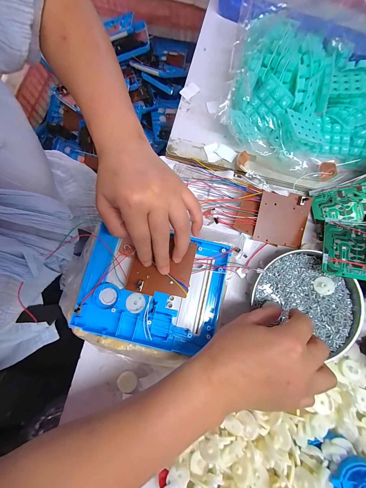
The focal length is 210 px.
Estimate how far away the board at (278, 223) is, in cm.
29.4
